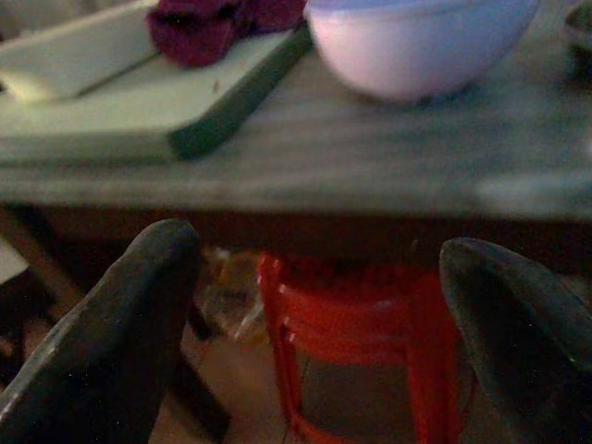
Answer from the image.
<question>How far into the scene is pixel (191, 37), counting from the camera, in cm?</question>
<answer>33.9 cm</answer>
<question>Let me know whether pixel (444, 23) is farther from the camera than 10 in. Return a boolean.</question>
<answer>false</answer>
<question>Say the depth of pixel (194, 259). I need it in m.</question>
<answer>0.093 m</answer>
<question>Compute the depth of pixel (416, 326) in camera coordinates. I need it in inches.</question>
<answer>18.8 in</answer>
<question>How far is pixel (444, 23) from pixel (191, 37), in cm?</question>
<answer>23.9 cm</answer>
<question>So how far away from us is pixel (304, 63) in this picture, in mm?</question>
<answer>360 mm</answer>
